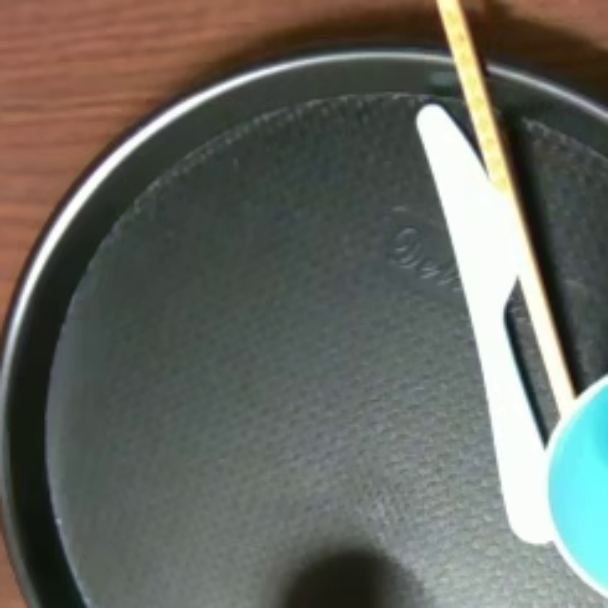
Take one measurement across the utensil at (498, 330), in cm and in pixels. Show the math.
Actual span ≈ 16.7 cm
Edge pixels: (450, 118), (547, 542)
Span in the image = sqrt((547 - 450)^2 + (542 - 118)^2) = 435 px
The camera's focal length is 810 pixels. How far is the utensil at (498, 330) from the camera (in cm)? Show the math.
Distance from the camera = focal length * actual span / span in the image = 810 * 16.7 / 435 = 31.1 cm
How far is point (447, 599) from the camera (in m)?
0.347
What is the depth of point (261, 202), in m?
0.327
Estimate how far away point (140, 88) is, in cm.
33.3
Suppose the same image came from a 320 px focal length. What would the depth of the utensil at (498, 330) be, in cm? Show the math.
Distance from the camera = focal length * actual span / span in the image = 320 * 16.7 / 435 = 12.3 cm
